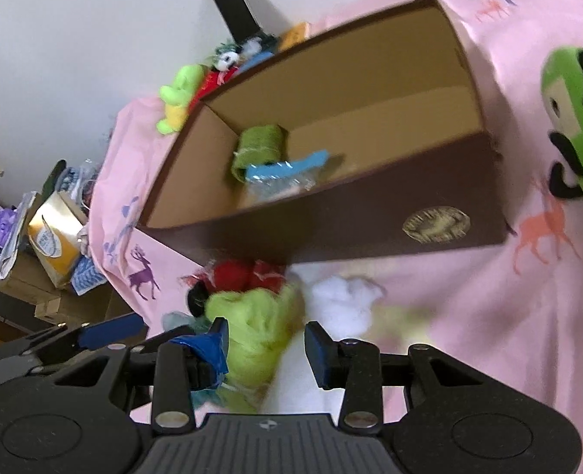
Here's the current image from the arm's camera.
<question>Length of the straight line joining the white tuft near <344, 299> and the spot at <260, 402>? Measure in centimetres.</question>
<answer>10.3 cm</answer>
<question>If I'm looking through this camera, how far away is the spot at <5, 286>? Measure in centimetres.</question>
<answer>87.7 cm</answer>
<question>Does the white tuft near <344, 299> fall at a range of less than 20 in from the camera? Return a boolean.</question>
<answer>true</answer>
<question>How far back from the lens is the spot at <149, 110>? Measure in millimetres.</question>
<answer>791 mm</answer>
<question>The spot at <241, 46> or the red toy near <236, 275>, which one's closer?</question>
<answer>the red toy near <236, 275></answer>
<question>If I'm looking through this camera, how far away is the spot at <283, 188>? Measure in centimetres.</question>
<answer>33.5 cm</answer>
